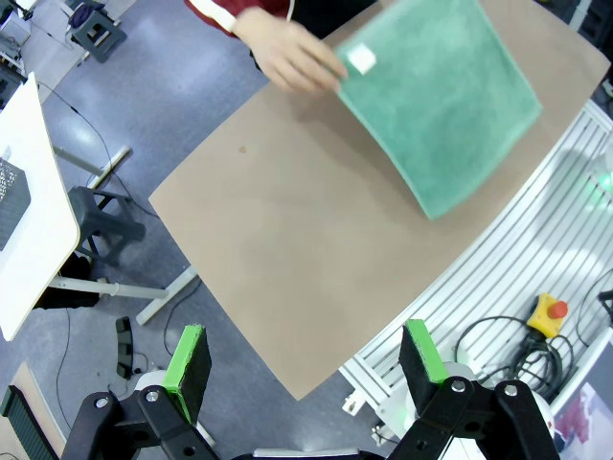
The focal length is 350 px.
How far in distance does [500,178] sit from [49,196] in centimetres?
128.6

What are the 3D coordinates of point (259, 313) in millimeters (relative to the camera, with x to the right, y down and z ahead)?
(-93, 157, 690)

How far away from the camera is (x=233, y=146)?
2.586 ft

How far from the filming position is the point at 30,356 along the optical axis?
191.9 centimetres

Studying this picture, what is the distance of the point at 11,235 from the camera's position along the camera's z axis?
95.4 cm

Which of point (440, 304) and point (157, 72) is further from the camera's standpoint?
point (157, 72)

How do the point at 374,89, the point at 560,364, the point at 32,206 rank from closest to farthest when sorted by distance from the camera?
the point at 374,89 → the point at 560,364 → the point at 32,206

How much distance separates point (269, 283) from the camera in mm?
699

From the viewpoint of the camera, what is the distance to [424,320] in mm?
740

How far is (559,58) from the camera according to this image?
2.104 ft

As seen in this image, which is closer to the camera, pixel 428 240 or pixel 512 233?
pixel 428 240

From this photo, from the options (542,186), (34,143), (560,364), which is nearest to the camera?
(560,364)

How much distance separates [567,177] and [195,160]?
0.95 m

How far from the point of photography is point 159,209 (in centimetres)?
80.1

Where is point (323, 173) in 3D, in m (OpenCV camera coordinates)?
(0.039, -0.131, 0.720)

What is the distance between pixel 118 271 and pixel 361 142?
5.672 feet

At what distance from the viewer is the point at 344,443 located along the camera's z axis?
1.42 meters

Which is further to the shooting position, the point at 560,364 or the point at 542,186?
the point at 542,186

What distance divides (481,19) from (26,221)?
142.0cm

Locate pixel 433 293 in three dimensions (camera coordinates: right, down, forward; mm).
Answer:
(292, 130, 748)

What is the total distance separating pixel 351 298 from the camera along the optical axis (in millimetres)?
654

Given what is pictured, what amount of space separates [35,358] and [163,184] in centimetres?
222.0

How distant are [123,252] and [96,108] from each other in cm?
122.5
